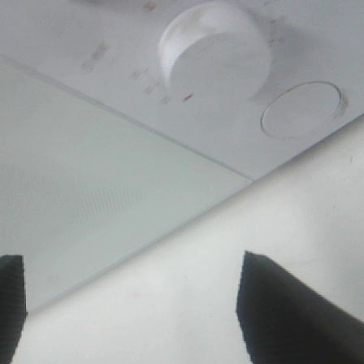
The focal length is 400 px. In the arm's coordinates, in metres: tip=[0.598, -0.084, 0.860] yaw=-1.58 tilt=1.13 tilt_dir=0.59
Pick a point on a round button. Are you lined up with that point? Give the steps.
Round button: at (301, 108)
Spot straight below the gripper: (326, 323)
Offset right in the image ≈ 0.031 m (measured in the arm's xy plane; from this camera angle, the point appears left of the landing spot)
Offset up in the image ≈ 0.083 m
Image right, in the arm's axes = (cos(yaw), sin(yaw)) = (cos(-1.58), sin(-1.58)) = (-0.009, -1.000)
Image up, in the arm's axes = (-sin(yaw), cos(yaw)) = (1.000, -0.009)
Move = offset right * image right + offset up * image up = 0.031 * (-0.009, -1.000) + 0.083 * (1.000, -0.009) = (0.083, -0.032) m
Goal = tip + move = (0.598, -0.084) + (0.083, -0.032) = (0.681, -0.116) m
Length of the move = sqrt(0.083^2 + (-0.032)^2) = 0.089 m
Lined up (within 0.02 m)? 0.089 >= 0.02, so no
